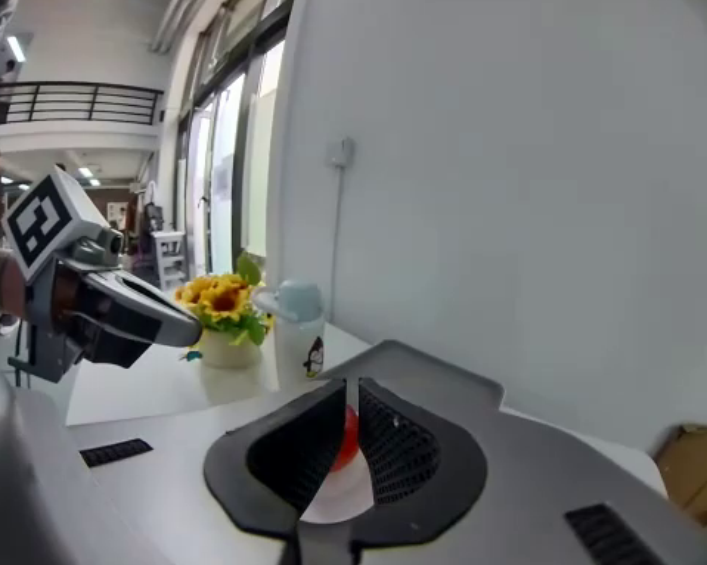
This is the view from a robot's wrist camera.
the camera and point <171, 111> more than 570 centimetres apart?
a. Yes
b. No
b
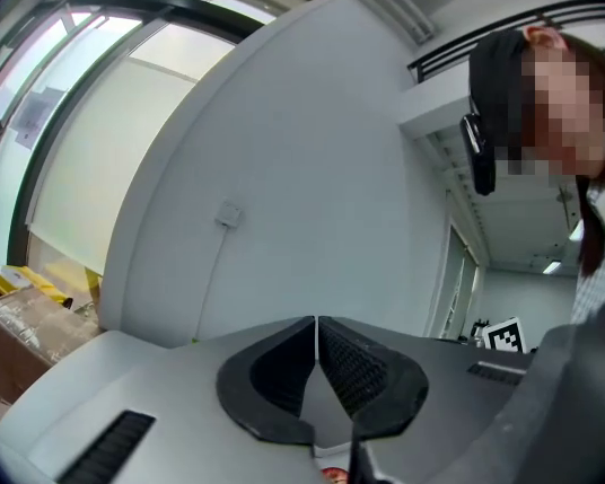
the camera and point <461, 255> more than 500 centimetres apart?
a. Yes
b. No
b
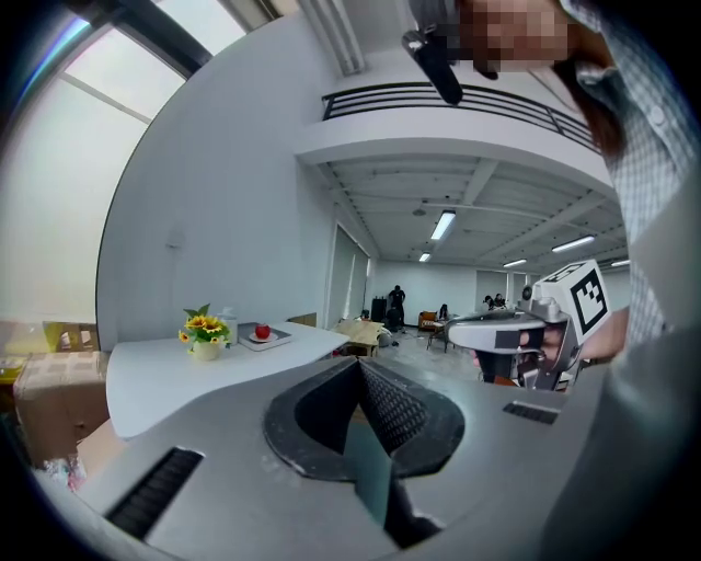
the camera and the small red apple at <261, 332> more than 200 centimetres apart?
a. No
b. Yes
a
